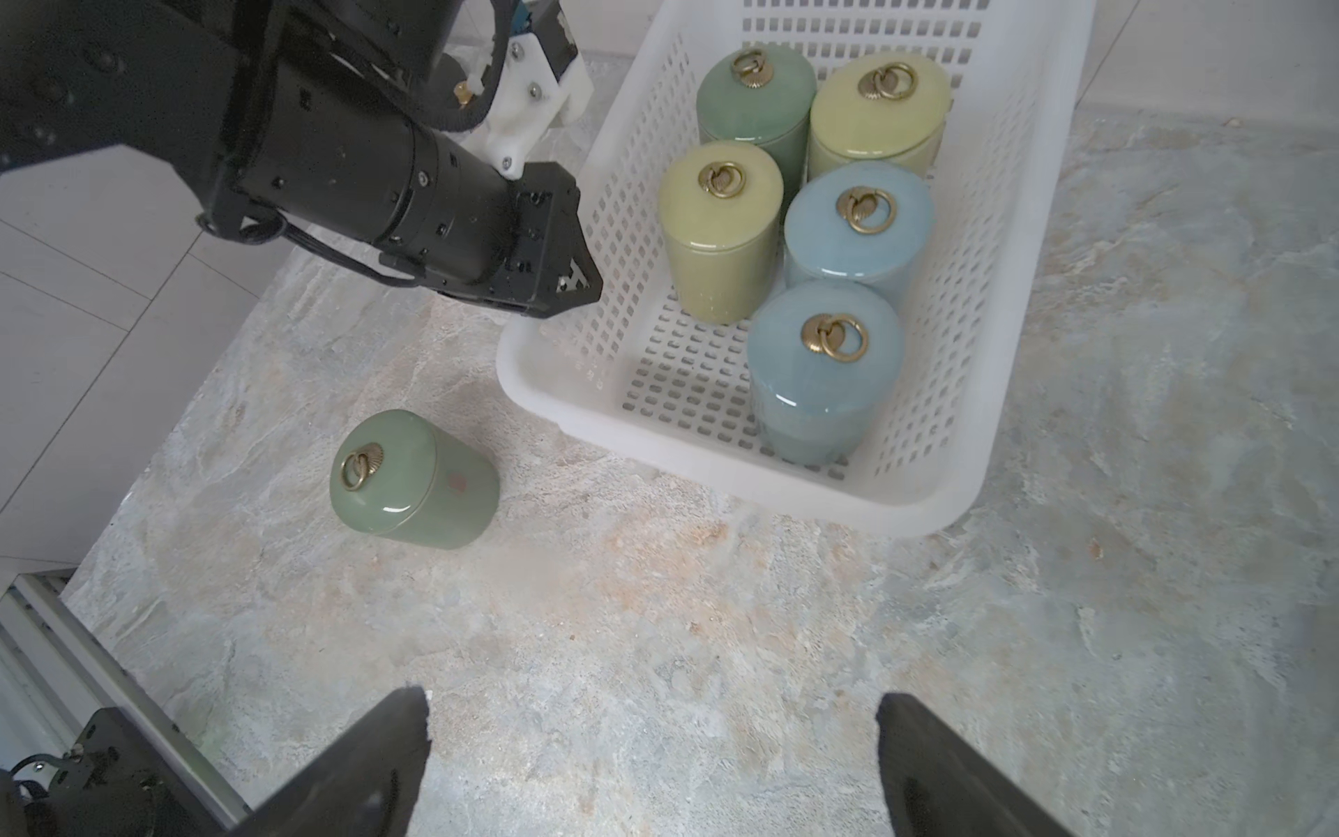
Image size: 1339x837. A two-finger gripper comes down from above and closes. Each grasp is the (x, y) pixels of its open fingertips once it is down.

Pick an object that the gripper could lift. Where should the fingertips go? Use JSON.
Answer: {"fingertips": [[372, 543], [431, 414]]}

